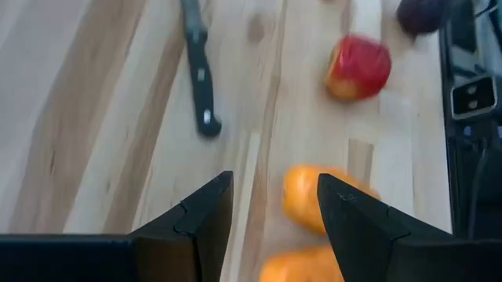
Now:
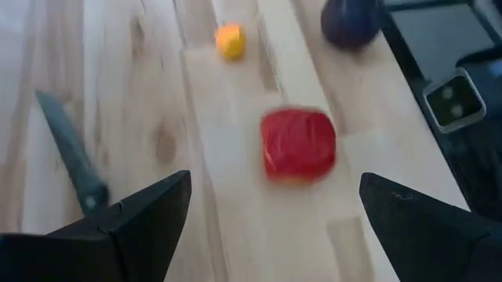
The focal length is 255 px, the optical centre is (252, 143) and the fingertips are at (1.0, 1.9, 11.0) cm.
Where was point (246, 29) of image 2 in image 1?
out of view
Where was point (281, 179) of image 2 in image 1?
[338, 84]
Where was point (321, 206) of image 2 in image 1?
[350, 125]
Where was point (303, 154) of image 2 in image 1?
[366, 69]
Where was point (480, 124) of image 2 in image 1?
[485, 117]
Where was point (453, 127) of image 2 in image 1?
[464, 115]
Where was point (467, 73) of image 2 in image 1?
[493, 76]
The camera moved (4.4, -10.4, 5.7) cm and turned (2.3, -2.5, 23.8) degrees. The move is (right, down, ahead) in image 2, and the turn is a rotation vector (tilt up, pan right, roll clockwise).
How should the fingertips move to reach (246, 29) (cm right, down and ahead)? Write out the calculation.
Same point in image 1: out of view, so can't triangulate
Estimated depth ≈ 27.2 cm
Right of the camera = (x - centre x) × depth / focal length = (246 - 252) × 27.2 / 255 = -0.6 cm
Down from the camera = (y - centre y) × depth / focal length = (29 - 143) × 27.2 / 255 = -12.2 cm
From the fingertips = (right, down, depth) - fingertips = (-0.6, -12.2, 27.2) - (1.0, 1.9, 11.0) = (-1.6, -14.1, 16.2) cm
Would closing now pinch that exact spot? no
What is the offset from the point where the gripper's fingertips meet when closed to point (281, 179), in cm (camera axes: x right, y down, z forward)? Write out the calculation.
Same point in image 1: (338, 84)
Lens distortion: small
Corrected for the turn = (338, 84) rotated by (-2.3, 2.5, -23.8) degrees = (320, 62)
Disparity in y = 62 - 179 = -117 px
Pixels from centre = 62 - 143 = -81 px
Depth = (focal length × move down - pixels from centre × move ahead) / disparity = (255 × (-10.4) - (-81) × 5.7) / (-117) = (-2652 - (-461.7)) / (-117) = -2190.3 / (-117) = 18.7 cm
Right of the camera = (x - centre x) × depth / focal length = (281 - 252) × 18.7 / 255 = 2.1 cm
Down from the camera = (y - centre y) × depth / focal length = (179 - 143) × 18.7 / 255 = 2.6 cm
From the fingertips = (right, down, depth) - fingertips = (2.1, 2.6, 18.7) - (1.0, 1.9, 11.0) = (1.1, 0.7, 7.7) cm
Would closing now pinch that exact spot? no
